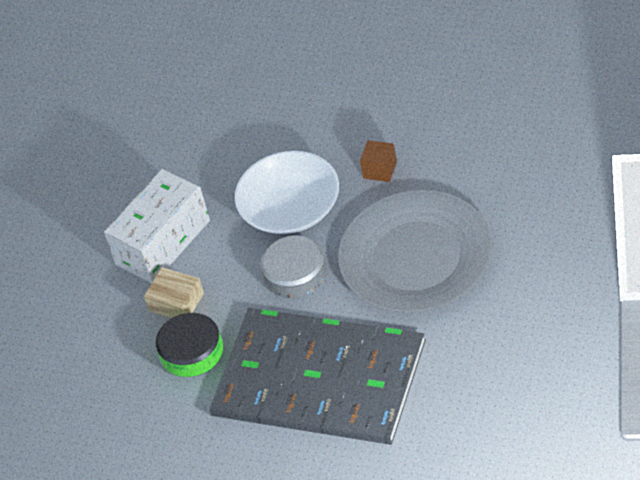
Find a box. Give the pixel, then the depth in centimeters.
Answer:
(157, 225), 324.9 centimeters

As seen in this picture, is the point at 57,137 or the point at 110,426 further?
the point at 57,137

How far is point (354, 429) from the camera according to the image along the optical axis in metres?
3.064

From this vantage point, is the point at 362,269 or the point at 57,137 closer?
the point at 362,269

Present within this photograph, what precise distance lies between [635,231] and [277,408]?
1.665 ft

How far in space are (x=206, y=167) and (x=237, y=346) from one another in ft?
1.089

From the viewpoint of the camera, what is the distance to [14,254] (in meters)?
3.353

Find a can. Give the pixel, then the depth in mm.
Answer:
(293,266), 3218 mm

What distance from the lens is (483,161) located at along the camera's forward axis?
3.327 m

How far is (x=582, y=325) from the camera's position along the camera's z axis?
3.128 metres

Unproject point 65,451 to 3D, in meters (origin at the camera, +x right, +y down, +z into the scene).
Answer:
(-0.327, 0.272, 3.130)

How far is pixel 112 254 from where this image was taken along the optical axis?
3.294m

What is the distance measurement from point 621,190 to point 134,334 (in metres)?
0.672

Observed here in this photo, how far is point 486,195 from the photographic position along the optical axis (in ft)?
10.788

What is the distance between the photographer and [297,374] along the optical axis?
3.131 m

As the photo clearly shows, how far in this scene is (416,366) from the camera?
10.259 ft

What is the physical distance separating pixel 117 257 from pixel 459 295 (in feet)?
1.553

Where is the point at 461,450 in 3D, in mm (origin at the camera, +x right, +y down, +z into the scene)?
(176, 262, 3037)
